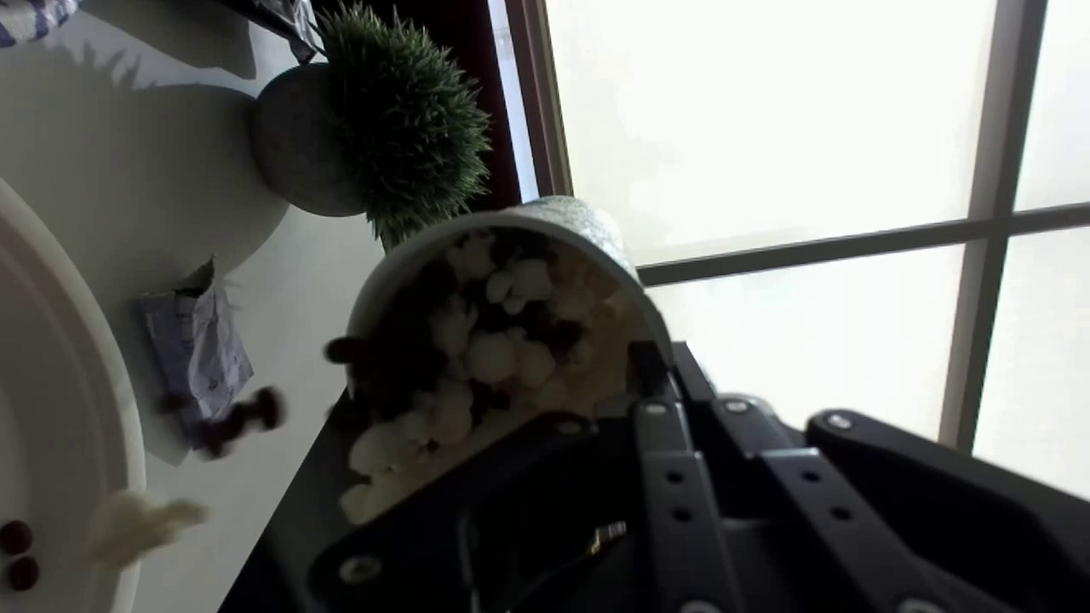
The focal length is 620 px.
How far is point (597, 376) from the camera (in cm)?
17.7
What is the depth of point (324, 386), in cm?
42.0
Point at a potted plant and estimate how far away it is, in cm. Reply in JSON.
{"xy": [369, 126], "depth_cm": 32.8}
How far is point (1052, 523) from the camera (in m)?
0.093
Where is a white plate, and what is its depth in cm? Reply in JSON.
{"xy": [70, 420], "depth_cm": 20.4}
